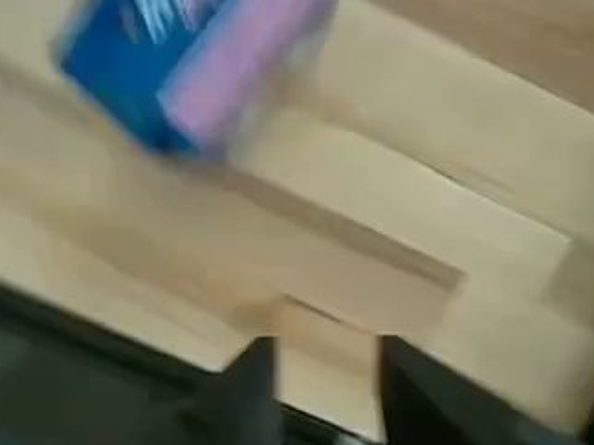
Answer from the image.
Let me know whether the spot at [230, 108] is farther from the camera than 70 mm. yes
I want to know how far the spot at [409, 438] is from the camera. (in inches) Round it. 3 in
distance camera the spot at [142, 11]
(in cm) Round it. 14 cm
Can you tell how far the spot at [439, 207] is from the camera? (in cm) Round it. 27 cm
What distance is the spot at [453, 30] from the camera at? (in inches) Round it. 10 in
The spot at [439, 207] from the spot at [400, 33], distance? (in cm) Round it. 8 cm
